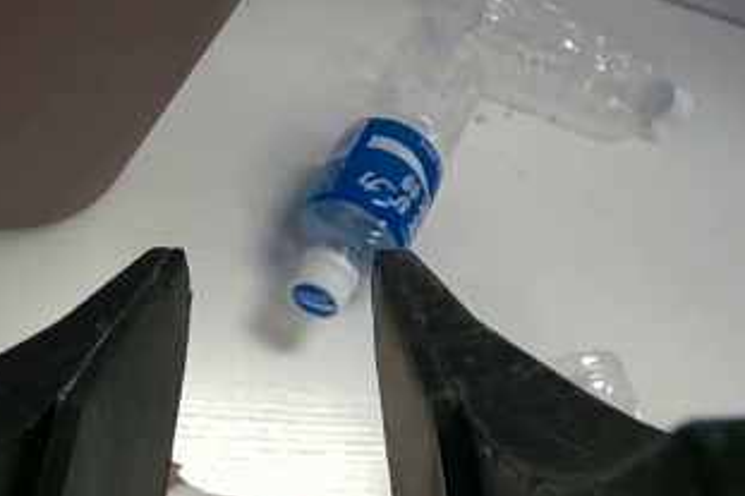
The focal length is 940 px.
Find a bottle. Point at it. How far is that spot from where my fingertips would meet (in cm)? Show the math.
Where the fingertips would meet: at (276, 266), depth ~ 14.9 cm
Bottle: at (384, 173), depth ~ 49.4 cm
Ahead = object depth - fingertip depth = 49.4 - 14.9 = 34.5 cm
Right of the fingertips ~ 4.3 cm
Down from the fingertips ~ -1.1 cm
Distance = sqrt(ahead**2 + right**2 + down**2) = sqrt(34.5**2 + 4.3**2 + (-1.1)**2) = 34.8 cm
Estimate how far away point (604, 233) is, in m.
0.648
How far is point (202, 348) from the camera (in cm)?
45.9
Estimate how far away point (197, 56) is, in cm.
39.6
